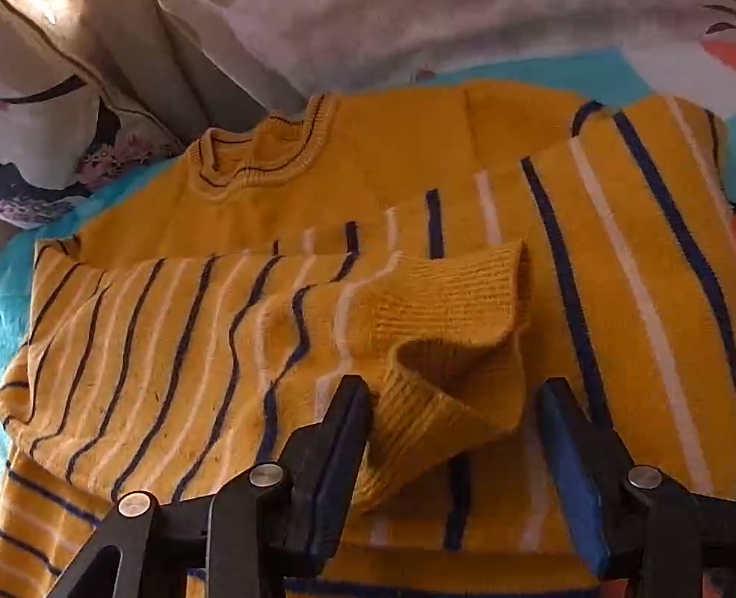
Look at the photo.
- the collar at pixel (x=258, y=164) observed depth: 0.271 m
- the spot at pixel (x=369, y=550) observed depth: 0.121 m
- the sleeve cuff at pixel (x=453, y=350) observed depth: 0.108 m
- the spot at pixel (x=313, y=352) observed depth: 0.144 m
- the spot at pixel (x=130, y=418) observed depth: 0.178 m
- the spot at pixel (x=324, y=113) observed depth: 0.264 m
